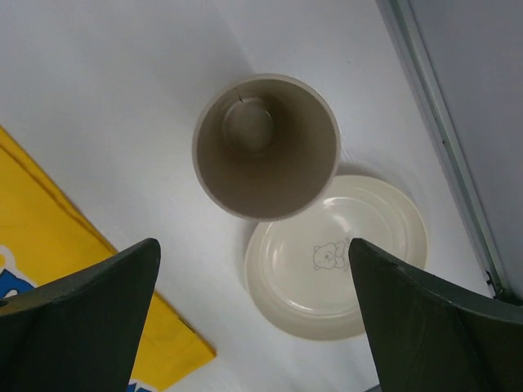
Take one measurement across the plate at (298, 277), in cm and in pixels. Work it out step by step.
Real size ≈ 19.7 cm
Edges: (259, 309), (417, 212)
Apparent size = sqrt((417 - 259)^2 + (309 - 212)^2) = 185 px
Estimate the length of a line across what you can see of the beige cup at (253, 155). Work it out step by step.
Real size ≈ 8.3 cm
Edges: (201, 184), (331, 113)
Apparent size = sqrt((331 - 201)^2 + (184 - 113)^2) = 148 px
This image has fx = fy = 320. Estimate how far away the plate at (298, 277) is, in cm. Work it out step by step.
Distance = focal length * real size / apparent size = 320 * 19.7 / 185 = 34.1 cm
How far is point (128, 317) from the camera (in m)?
0.113
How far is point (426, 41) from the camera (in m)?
0.313
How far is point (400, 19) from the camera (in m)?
0.303
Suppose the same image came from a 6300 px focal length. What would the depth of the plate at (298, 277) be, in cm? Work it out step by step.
Distance = focal length * real size / apparent size = 6300 * 19.7 / 185 = 670.9 cm
